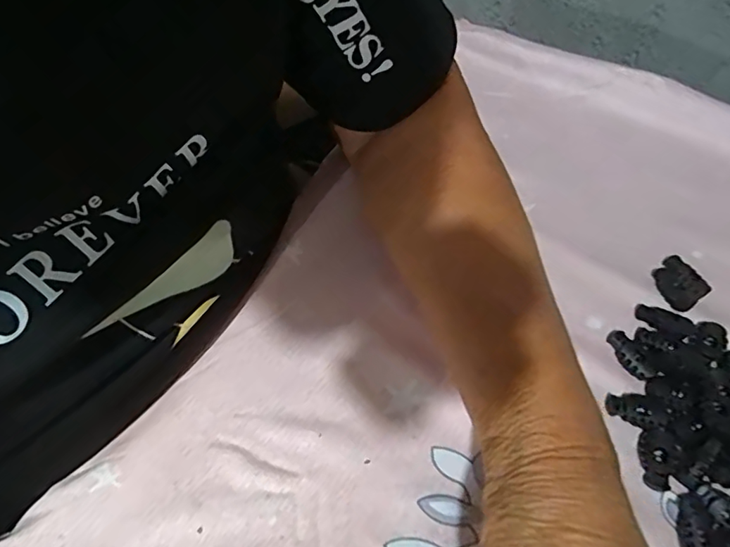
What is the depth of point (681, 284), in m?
0.313
